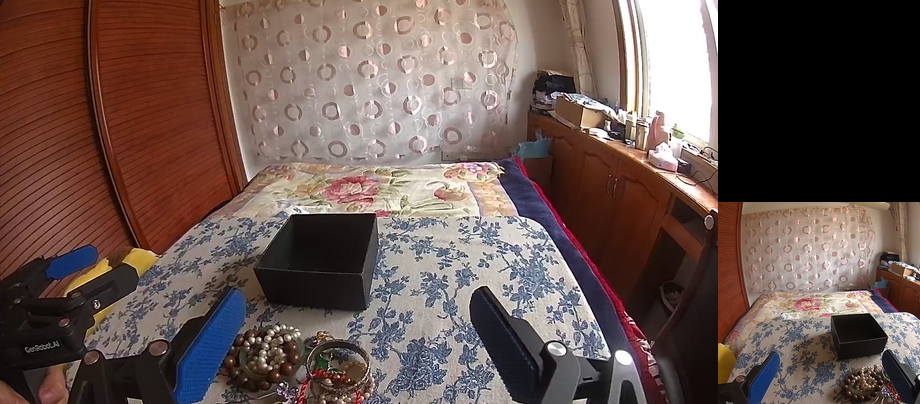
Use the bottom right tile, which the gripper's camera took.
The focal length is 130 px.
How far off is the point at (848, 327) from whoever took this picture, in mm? 389 mm
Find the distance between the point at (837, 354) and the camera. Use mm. 304 mm
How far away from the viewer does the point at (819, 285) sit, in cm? 226.3 cm
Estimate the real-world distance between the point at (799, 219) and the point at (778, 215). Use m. 0.378 m
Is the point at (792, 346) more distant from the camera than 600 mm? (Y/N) N
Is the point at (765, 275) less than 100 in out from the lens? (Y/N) Y
